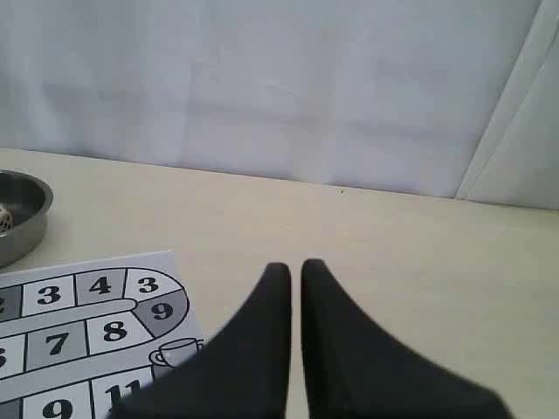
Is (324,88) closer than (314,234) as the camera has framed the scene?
No

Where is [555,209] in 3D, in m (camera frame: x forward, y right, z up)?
(0.756, 0.482, -0.032)

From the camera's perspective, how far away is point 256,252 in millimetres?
522

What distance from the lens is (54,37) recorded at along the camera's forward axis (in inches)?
24.84

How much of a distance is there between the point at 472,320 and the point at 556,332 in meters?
0.09

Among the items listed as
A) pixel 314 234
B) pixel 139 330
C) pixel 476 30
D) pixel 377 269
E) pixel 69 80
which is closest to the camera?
pixel 139 330

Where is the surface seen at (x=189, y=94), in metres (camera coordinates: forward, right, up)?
(0.670, -0.139, 0.151)

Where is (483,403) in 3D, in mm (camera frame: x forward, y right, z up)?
(51, 24, -25)

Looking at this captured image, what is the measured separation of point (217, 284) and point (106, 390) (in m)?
0.15

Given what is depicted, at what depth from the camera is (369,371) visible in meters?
0.06

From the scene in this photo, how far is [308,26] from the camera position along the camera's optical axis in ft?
2.03

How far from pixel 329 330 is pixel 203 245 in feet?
1.49

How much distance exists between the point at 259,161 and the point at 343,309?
2.107 feet

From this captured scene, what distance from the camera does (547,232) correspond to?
68.0cm

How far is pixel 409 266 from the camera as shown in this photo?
0.54 meters

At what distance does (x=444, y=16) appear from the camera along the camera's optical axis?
0.61 meters

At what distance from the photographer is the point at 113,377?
34.2 centimetres

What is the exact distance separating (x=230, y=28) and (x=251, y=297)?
59.1 cm

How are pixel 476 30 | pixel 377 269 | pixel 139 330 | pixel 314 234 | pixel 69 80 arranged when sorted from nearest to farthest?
pixel 139 330, pixel 377 269, pixel 314 234, pixel 476 30, pixel 69 80

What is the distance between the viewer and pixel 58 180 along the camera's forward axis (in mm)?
626

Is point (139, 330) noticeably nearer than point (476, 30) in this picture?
Yes

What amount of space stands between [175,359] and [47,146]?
1.648 feet

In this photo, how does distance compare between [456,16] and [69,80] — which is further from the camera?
[69,80]
